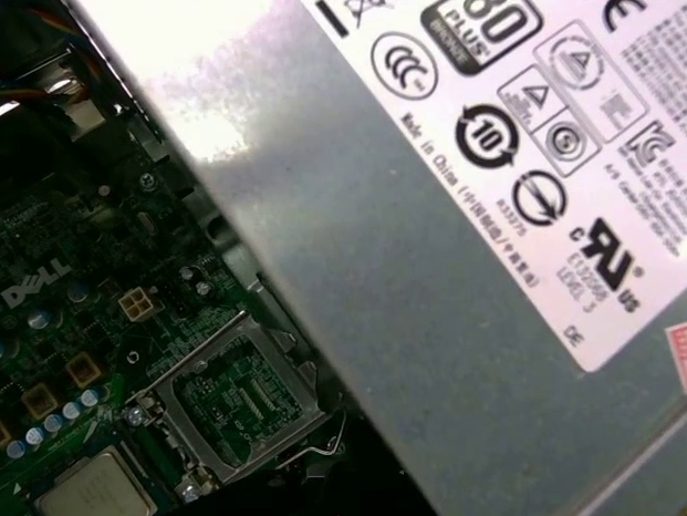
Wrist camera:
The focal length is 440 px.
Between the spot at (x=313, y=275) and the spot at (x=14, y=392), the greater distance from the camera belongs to the spot at (x=14, y=392).
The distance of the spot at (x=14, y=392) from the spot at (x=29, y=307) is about 1.3 inches.
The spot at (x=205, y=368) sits 6.7 inches from the camera.
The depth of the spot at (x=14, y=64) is 5.4 inches.
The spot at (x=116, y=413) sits 6.5 inches from the camera.
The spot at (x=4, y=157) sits 5.8 inches from the camera.
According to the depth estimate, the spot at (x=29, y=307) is 6.6 inches from the camera.
